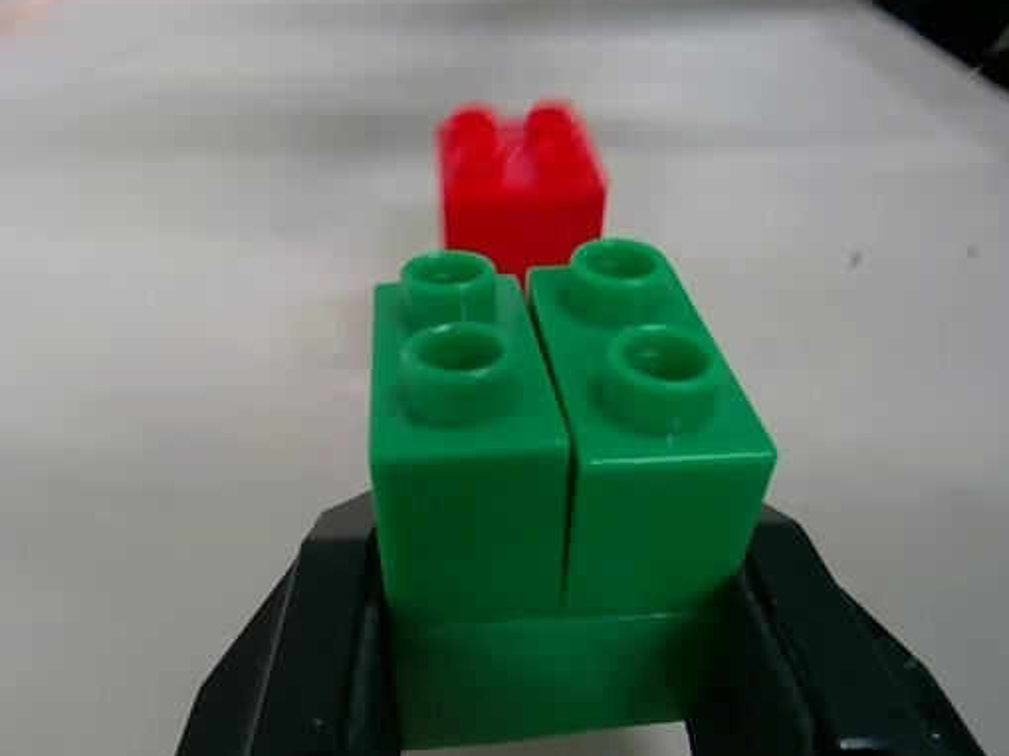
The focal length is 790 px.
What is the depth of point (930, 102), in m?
0.262
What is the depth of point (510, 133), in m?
0.163
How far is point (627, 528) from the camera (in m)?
0.068
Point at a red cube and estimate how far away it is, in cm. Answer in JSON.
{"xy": [524, 181], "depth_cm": 15.0}
